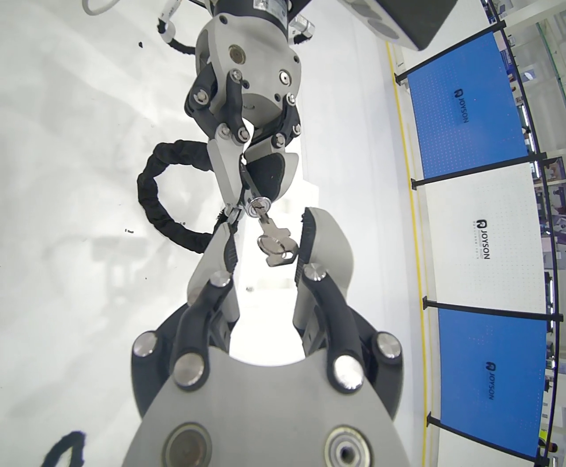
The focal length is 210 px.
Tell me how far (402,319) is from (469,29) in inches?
140.89

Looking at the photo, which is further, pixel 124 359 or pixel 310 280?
pixel 124 359

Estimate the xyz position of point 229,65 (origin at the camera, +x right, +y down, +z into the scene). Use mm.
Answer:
(-27, -100, 129)

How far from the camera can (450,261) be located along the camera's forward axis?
2.374 meters

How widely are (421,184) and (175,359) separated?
3372 mm

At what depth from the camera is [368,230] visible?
187.7 centimetres

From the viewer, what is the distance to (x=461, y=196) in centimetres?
234.9

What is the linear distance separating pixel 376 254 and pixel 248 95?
81.14 inches

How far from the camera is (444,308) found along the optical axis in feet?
7.812

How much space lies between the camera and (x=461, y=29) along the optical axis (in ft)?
7.494

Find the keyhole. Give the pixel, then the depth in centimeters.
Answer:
(259, 205), 14.6 centimeters

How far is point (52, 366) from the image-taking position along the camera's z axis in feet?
0.840

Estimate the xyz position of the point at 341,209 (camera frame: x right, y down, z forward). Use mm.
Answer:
(539, -128, 1665)

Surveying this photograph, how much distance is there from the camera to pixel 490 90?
2.129m

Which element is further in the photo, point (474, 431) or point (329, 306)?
point (474, 431)

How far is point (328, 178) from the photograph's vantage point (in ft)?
5.290

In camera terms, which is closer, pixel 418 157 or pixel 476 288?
pixel 476 288

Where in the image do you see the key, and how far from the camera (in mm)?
(274, 248), 126 mm

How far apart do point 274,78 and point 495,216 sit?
3074mm
